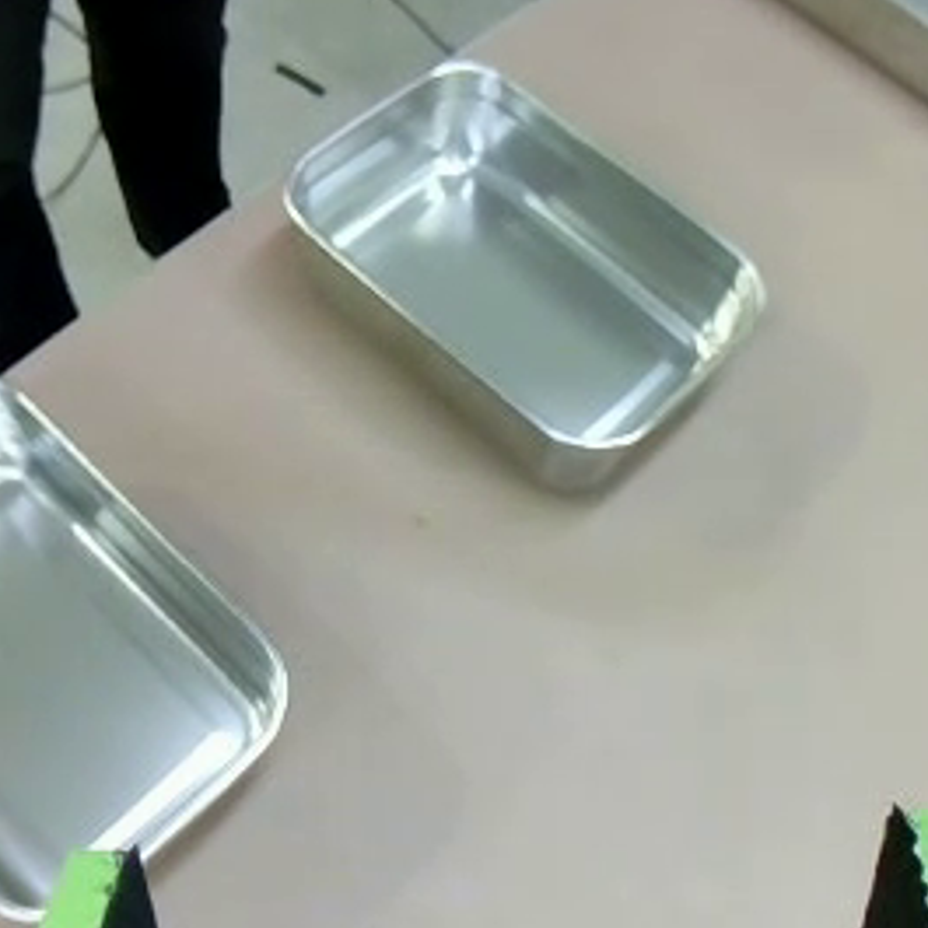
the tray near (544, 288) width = 0.183 meters
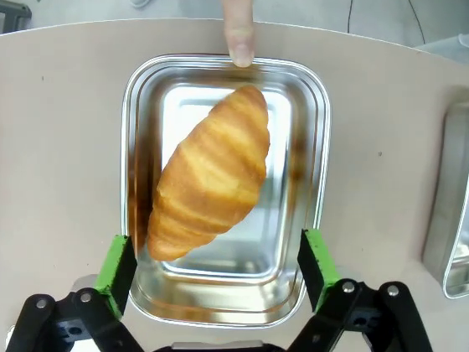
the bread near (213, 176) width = 0.064 meters
